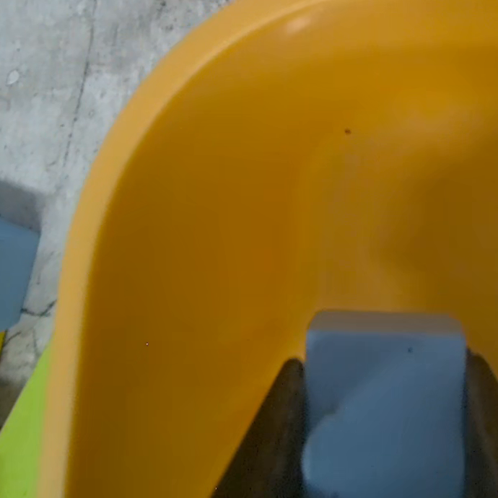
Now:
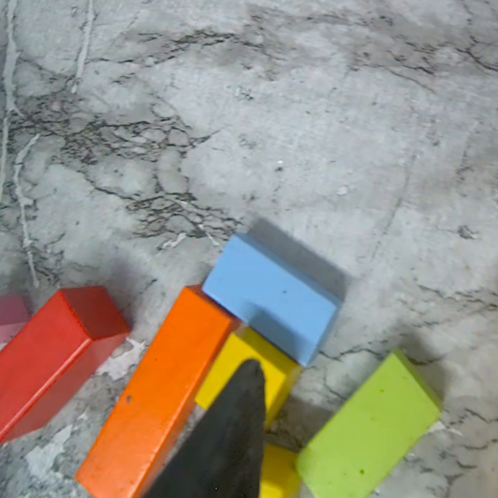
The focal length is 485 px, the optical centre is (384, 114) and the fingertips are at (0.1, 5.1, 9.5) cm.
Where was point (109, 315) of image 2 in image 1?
out of view
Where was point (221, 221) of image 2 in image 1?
out of view
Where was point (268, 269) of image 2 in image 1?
out of view
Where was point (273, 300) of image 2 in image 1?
out of view
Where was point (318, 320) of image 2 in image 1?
out of view
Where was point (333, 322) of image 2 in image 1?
[29, 265]
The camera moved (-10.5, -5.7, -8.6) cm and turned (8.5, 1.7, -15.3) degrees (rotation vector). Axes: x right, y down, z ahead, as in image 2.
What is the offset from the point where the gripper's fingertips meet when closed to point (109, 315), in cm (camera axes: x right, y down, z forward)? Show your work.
Same point in image 1: out of view, so can't triangulate
Depth by eye ≈ 24.1 cm
Right of the camera ≈ -13.7 cm
Down from the camera ≈ 9.4 cm
Offset = (right, down, depth) - fingertips = (-13.7, 9.4, 24.1) - (0.1, 5.1, 9.5) = (-13.8, 4.3, 14.6) cm
Between the fingers? no
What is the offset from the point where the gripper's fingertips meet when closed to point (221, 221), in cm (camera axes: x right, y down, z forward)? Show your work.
Same point in image 1: out of view, so can't triangulate
Depth by eye ≈ 25.5 cm
Right of the camera ≈ -8.6 cm
Down from the camera ≈ 5.3 cm
Offset = (right, down, depth) - fingertips = (-8.6, 5.3, 25.5) - (0.1, 5.1, 9.5) = (-8.7, 0.2, 16.0) cm
Between the fingers? no
